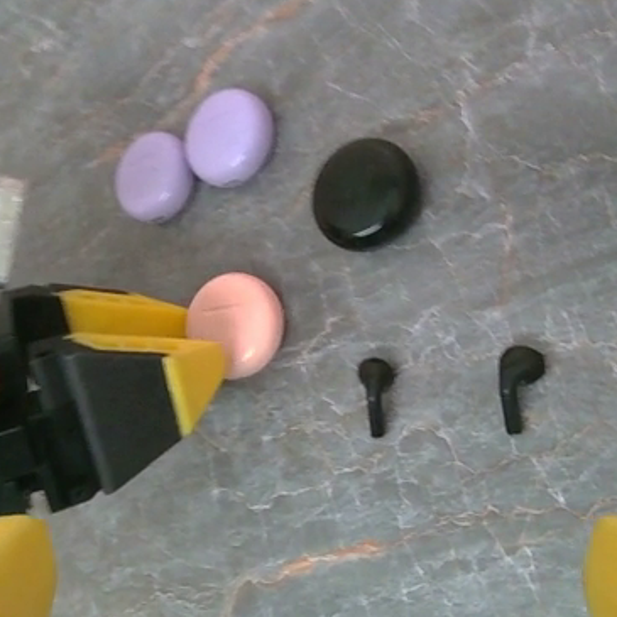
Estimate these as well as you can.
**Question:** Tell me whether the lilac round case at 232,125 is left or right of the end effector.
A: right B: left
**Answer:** B

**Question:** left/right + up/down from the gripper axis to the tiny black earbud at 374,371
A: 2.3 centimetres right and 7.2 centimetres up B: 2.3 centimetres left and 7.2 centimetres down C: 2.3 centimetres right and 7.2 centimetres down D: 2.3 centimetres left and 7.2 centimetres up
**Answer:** C

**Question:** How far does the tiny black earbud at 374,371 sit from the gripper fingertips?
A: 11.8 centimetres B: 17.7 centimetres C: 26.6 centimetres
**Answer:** B

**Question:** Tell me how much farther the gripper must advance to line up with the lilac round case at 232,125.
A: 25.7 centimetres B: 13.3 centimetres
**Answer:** A

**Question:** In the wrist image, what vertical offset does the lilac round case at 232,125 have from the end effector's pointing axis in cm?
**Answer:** 0.7 centimetres up

